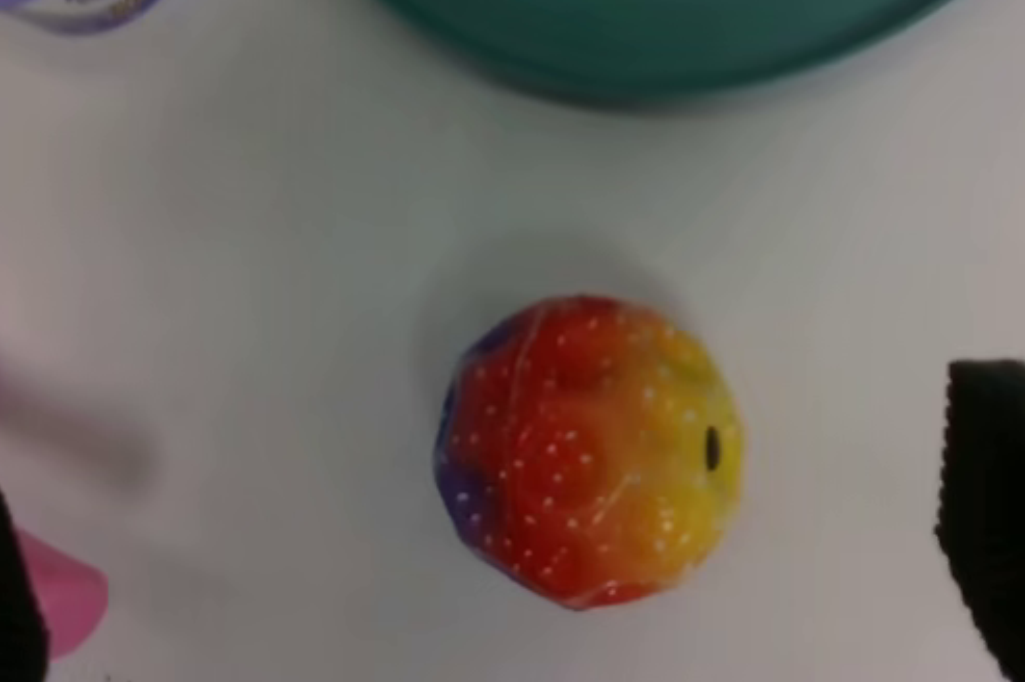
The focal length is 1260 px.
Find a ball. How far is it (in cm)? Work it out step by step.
Position in the image: (591, 448)
Edge pixels: (453, 381), (730, 519)
Apparent size = √((730 − 453)² + (519 − 381)²) = 309 px
Physical size ≈ 6.6 cm
Depth = focal length × physical size ÷ apparent size = 1260 × 6.6 ÷ 309 = 26.9 cm
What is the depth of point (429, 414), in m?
0.326
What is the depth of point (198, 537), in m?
0.332
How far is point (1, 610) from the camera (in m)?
0.105
